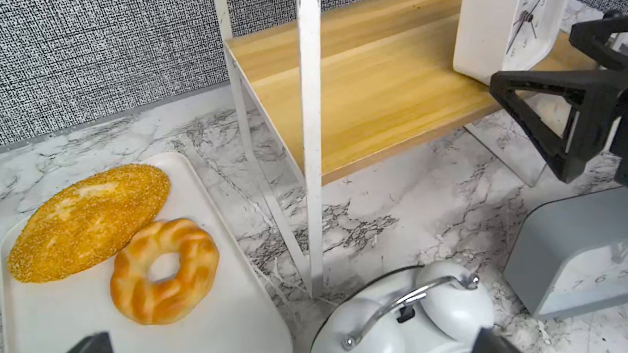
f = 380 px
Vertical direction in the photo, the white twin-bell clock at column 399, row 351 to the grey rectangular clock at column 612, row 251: up.
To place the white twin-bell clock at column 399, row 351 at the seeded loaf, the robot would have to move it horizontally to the left in the image.
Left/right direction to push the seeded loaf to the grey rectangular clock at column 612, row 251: right.
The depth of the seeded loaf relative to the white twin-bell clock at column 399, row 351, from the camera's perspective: farther.
